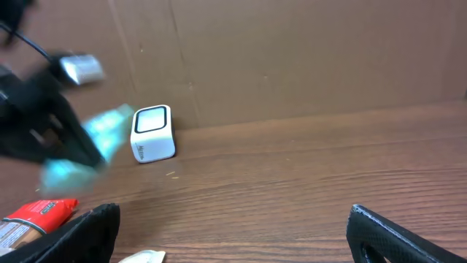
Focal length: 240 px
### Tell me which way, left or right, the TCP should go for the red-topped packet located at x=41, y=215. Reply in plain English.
To grasp the red-topped packet located at x=41, y=215, the jaws have to slide left.

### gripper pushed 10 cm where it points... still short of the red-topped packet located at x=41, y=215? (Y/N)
Y

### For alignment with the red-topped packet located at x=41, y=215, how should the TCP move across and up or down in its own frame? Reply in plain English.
To center the red-topped packet located at x=41, y=215 on the tool axis, the gripper moves 29.2 cm to the left and 19.6 cm down.

